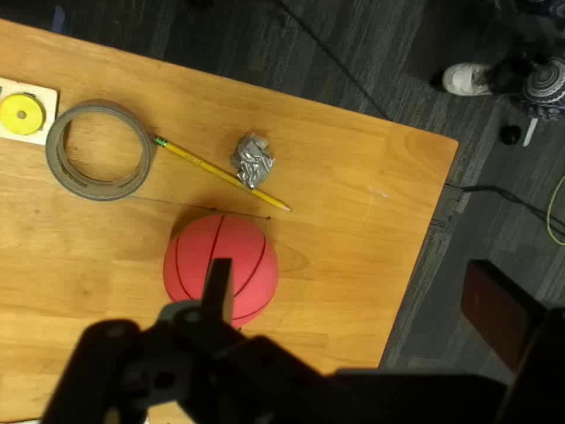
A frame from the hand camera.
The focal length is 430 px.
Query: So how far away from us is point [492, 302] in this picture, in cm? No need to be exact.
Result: 14 centimetres.
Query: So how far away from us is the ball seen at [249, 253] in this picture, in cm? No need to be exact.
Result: 41 centimetres.
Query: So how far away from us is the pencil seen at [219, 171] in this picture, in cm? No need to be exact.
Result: 47 centimetres.
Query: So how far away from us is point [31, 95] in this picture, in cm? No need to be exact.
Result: 39 centimetres.
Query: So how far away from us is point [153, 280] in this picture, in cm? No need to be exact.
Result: 50 centimetres.
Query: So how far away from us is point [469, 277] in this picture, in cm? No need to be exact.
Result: 16 centimetres.
